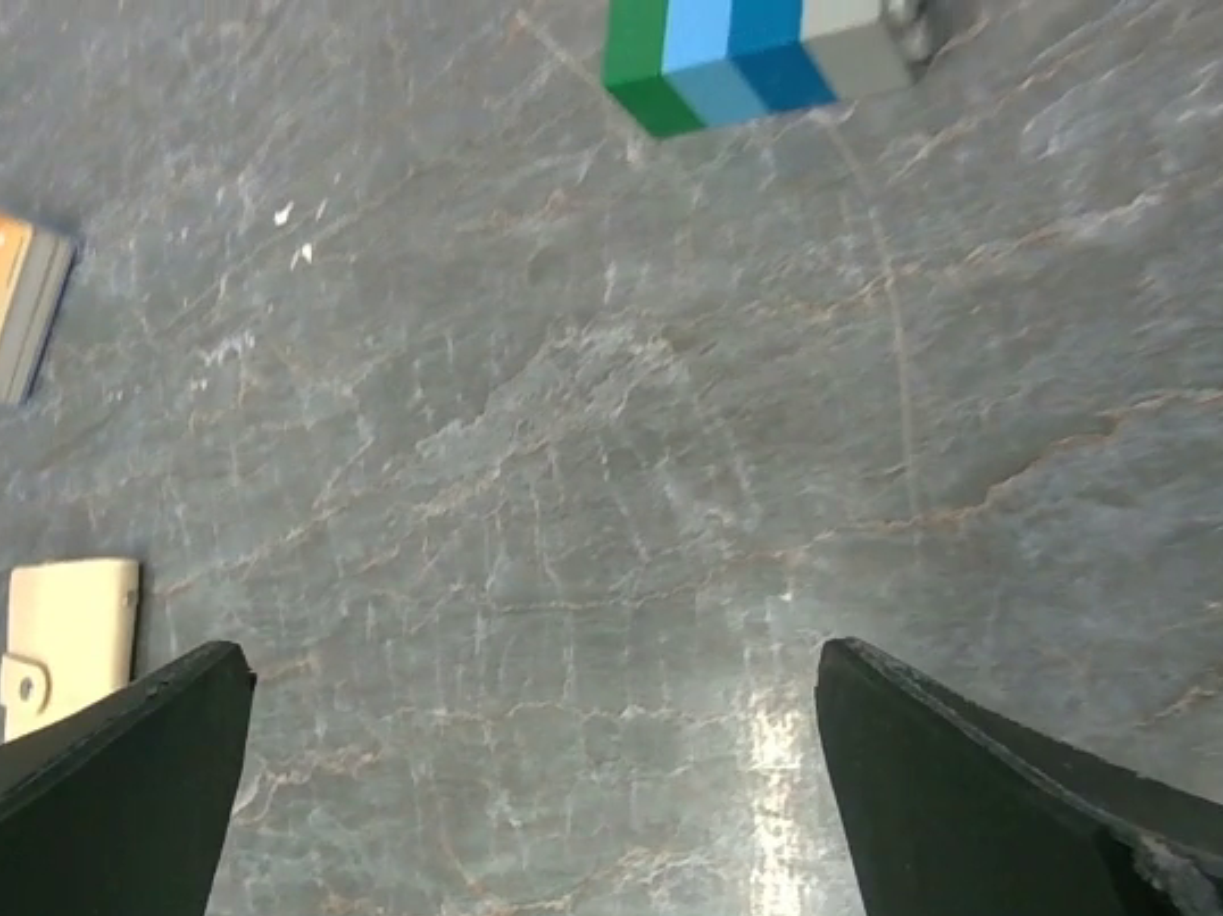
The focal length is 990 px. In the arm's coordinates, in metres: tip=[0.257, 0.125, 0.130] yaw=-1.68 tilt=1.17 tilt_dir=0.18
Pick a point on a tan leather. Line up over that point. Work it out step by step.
Tan leather: pixel (73, 596)
Where the gripper would land: (806, 694)
Error right in the image ≈ -0.303 m
Error up in the image ≈ 0.048 m
Image right, in the arm's axes = (cos(yaw), sin(yaw)) = (cos(-1.68), sin(-1.68)) = (-0.109, -0.994)
Image up, in the arm's axes = (-sin(yaw), cos(yaw)) = (0.994, -0.109)
Move = error right × image right + error up × image up = -0.303 × (-0.109, -0.994) + 0.048 × (0.994, -0.109) = (0.081, 0.296) m
Goal = tip + move = (0.257, 0.125) + (0.081, 0.296) = (0.338, 0.421) m
Length of the move = √(0.081² + 0.296²) = 0.307 m
Already lined up (within 0.02 m)? 0.307 ≥ 0.02, so no
